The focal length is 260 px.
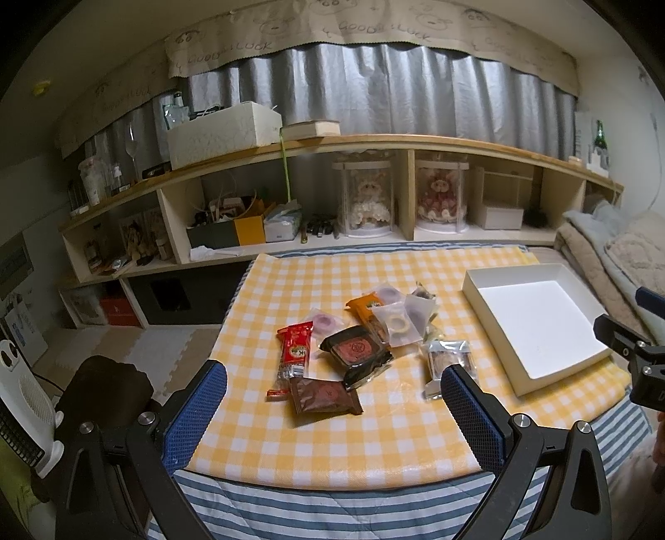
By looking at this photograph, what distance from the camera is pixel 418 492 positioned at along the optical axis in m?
0.25

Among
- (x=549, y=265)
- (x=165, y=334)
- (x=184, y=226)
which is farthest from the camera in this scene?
(x=165, y=334)

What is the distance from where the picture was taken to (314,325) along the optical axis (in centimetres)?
47.8

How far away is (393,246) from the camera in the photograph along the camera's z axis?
2.211 feet

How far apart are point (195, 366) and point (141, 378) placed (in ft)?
1.12

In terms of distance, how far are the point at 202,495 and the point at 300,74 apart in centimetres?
112.2

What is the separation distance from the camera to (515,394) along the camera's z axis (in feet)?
1.06

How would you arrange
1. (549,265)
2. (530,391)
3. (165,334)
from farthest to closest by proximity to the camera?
1. (165,334)
2. (549,265)
3. (530,391)

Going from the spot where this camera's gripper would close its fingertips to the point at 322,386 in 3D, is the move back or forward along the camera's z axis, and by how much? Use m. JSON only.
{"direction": "forward", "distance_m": 0.227}

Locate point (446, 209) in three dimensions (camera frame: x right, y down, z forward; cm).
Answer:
(34.4, -24.2, 73.4)

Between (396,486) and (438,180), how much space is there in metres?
0.78

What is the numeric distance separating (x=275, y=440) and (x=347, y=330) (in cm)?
21.1

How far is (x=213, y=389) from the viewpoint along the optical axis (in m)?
0.09

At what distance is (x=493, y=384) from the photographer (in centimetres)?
35.0

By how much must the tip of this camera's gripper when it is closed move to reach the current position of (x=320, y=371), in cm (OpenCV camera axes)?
(-2.0, 9.1, 26.9)

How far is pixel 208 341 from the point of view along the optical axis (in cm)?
95.2

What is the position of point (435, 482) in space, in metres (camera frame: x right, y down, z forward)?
(0.132, 0.249, 0.256)

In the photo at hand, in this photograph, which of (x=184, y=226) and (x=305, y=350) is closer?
(x=305, y=350)

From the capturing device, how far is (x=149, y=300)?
95.9 cm

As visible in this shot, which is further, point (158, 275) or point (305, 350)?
point (158, 275)

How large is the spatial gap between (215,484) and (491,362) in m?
0.46

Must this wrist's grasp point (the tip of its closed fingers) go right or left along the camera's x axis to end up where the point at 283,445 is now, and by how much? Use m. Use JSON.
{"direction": "left", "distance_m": 0.065}

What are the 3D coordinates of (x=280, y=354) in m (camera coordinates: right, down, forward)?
(-0.087, 0.108, 0.429)

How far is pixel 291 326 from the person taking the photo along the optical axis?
45.5 centimetres

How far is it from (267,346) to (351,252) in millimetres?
337

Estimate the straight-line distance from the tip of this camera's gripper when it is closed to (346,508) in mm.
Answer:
261

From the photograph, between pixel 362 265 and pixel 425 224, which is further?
pixel 425 224
